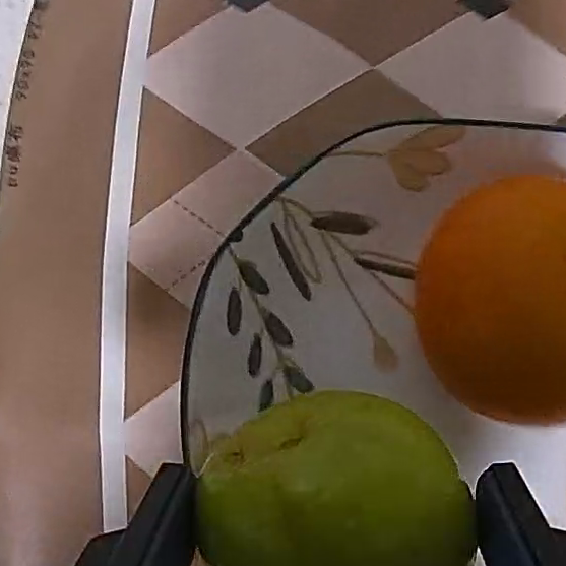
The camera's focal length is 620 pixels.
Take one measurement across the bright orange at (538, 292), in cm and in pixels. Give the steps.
Physical size: about 6.0 cm
Endpoints: (538, 175), (538, 423)
Apparent size = 423 - 175 = 248 px
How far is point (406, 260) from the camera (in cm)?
18.0
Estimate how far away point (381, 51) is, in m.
0.195
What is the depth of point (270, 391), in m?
0.170
